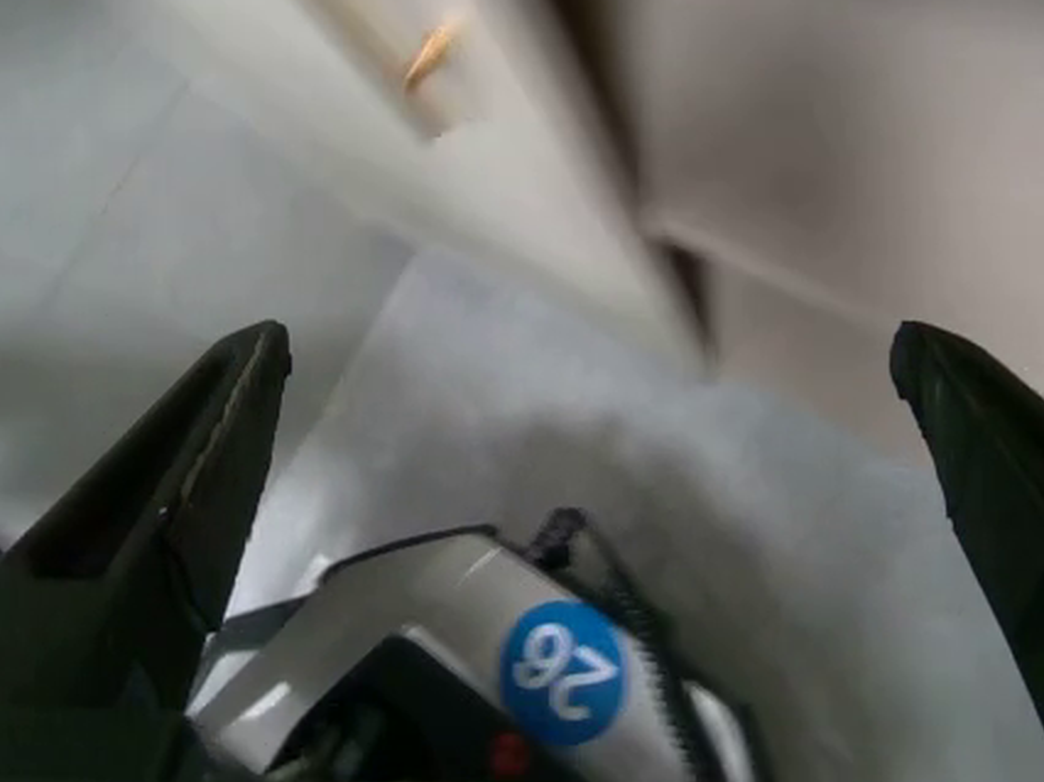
1. Ignore everything else; how wide is the round blue sticker at (564, 668)? Tell me briefly.
Around 89 millimeters, I'd say.
